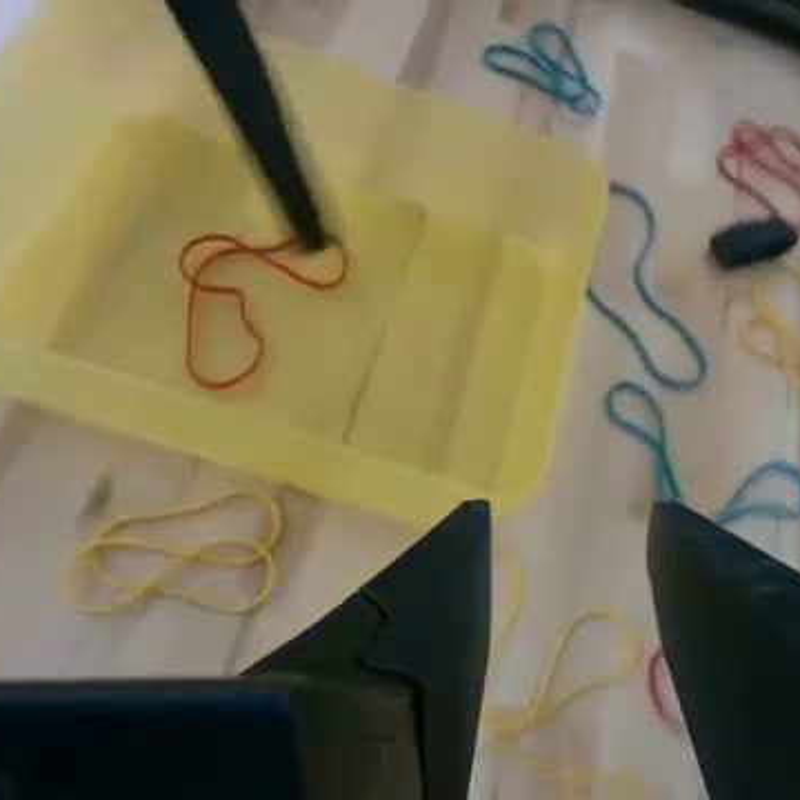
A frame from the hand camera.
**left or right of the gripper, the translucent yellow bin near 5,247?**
left

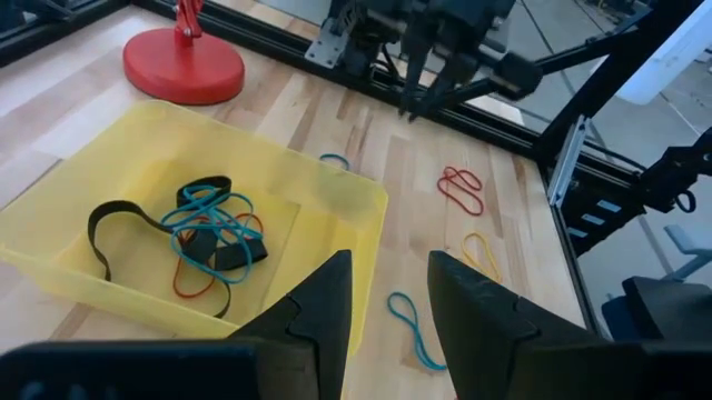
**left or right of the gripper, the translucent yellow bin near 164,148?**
left

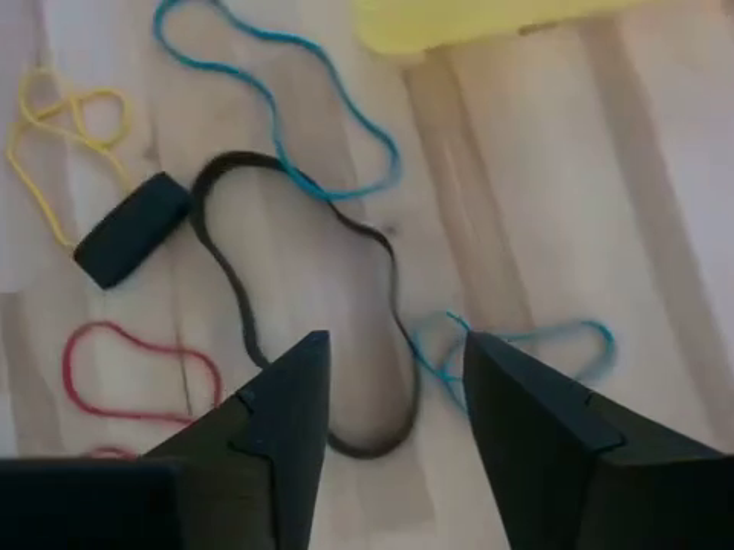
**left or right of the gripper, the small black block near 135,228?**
left

